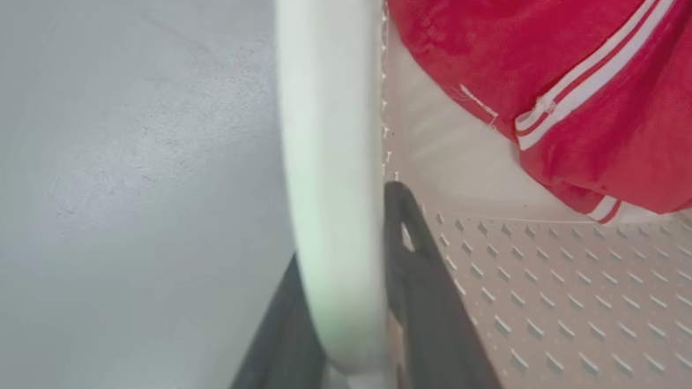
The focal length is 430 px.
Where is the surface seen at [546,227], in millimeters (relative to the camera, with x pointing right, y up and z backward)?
(113, -19, -238)

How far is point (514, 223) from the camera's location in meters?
0.24

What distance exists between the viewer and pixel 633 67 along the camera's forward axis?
188mm

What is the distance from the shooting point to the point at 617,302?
0.641 feet

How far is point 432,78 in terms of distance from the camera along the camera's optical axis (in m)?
0.21

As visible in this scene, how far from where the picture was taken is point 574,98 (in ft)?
0.65

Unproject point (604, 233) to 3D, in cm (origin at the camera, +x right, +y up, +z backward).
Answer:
(14.4, -2.2, -23.2)

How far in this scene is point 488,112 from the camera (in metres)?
0.22

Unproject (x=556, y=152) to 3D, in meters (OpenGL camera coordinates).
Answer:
(0.108, 0.022, -0.213)

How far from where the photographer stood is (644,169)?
193 mm

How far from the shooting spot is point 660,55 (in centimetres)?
18.4

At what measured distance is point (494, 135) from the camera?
0.23m
